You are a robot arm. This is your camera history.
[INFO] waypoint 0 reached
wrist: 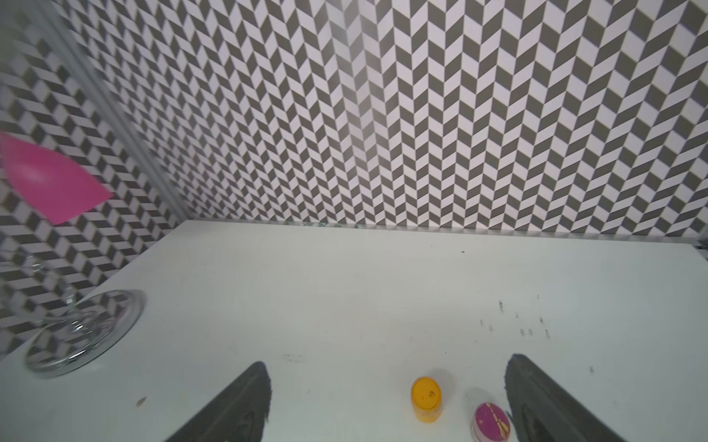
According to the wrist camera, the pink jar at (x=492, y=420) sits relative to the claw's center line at 179 millimetres down.
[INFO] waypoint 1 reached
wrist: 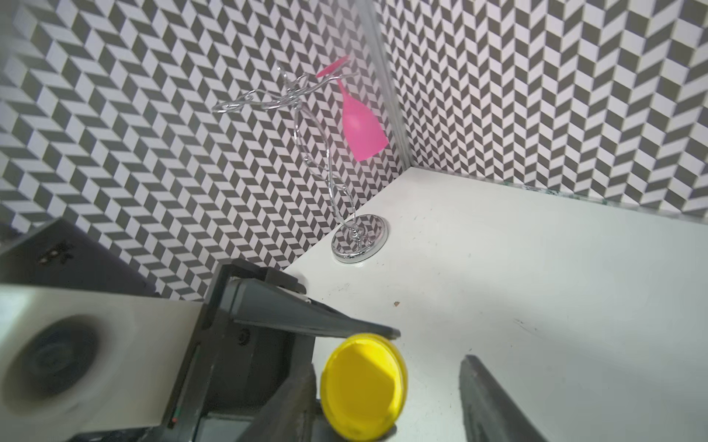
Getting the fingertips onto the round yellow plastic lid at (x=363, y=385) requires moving 8 millimetres left, 1 millimetre down and 4 millimetres back.
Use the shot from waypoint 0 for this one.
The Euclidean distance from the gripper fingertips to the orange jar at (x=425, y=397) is 222 millimetres.
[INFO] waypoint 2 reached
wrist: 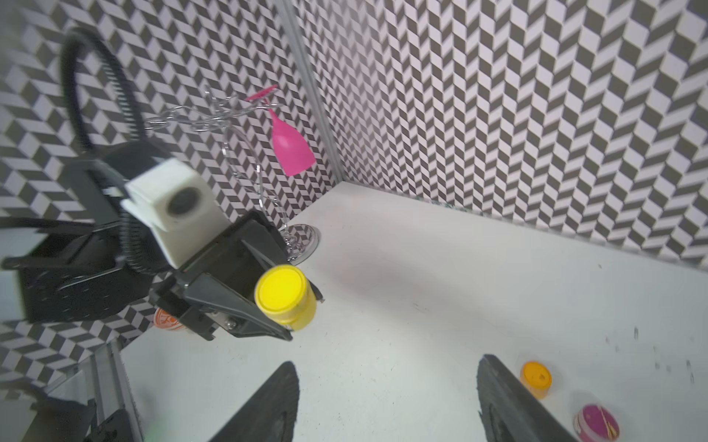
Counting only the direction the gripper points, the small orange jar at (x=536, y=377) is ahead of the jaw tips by 147 millimetres.
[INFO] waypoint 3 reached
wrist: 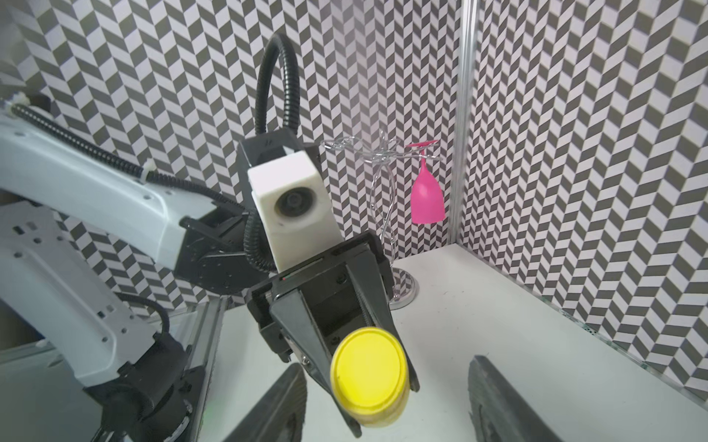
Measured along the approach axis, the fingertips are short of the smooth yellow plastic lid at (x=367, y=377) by 5 millimetres.
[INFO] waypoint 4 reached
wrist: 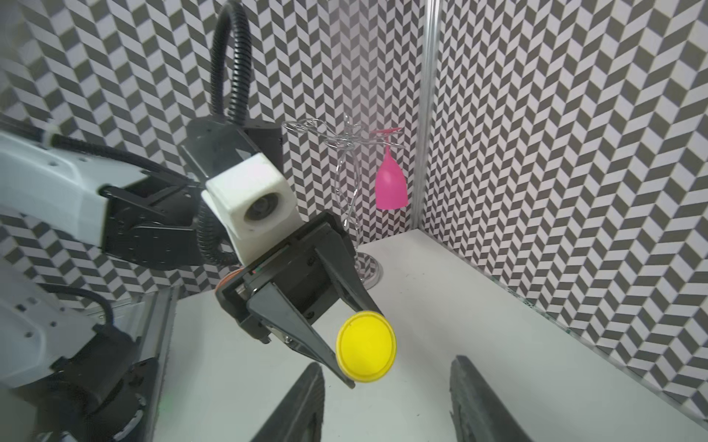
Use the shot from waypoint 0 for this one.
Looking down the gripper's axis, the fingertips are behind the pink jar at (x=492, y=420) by 79 millimetres.
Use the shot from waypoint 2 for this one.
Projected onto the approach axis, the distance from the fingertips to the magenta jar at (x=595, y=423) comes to 97 millimetres.
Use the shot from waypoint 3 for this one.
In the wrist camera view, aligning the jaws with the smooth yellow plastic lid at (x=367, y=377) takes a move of 6 millimetres left and 10 millimetres down.
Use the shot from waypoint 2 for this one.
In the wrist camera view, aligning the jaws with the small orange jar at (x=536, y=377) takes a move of 208 millimetres right and 216 millimetres down.
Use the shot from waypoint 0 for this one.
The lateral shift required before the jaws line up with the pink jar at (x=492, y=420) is 114 millimetres right.
